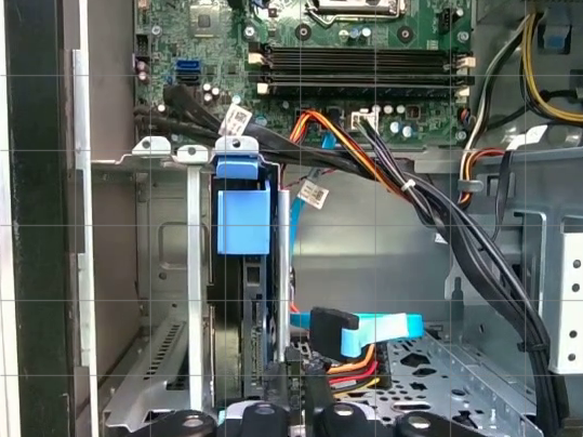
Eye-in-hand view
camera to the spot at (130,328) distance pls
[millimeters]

Roughly 284mm from the viewpoint.

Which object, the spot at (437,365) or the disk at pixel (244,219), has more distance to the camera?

The spot at (437,365) is further.

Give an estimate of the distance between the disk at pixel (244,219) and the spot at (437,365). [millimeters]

Roughly 194mm.

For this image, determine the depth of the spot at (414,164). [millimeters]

Roughly 331mm from the viewpoint.

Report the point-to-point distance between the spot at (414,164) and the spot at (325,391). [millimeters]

They're about 239mm apart.

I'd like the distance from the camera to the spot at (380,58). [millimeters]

Approximately 307mm.

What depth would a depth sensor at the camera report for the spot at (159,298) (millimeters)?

Roughly 325mm from the viewpoint.

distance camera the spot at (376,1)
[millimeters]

307mm from the camera.

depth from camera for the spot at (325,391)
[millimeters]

Depth: 128mm.

